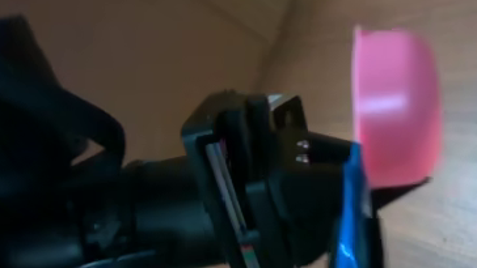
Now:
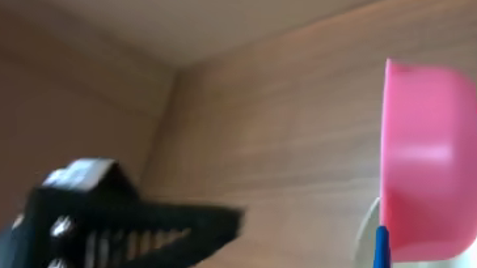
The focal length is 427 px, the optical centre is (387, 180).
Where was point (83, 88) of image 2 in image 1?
[207, 3]
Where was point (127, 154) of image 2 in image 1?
[238, 75]
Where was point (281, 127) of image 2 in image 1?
hidden
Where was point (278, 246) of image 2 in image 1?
hidden
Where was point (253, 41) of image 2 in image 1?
out of view
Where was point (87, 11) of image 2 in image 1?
out of view
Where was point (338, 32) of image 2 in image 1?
out of view
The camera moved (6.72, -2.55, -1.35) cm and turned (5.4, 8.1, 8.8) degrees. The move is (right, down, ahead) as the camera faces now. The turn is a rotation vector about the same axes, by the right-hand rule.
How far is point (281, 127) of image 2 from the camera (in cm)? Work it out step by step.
Match in image 1: hidden, so can't triangulate
Estimated depth ~ 58.7 cm
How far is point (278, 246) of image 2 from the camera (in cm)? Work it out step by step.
Match in image 1: hidden, so can't triangulate
Estimated depth ~ 51.6 cm
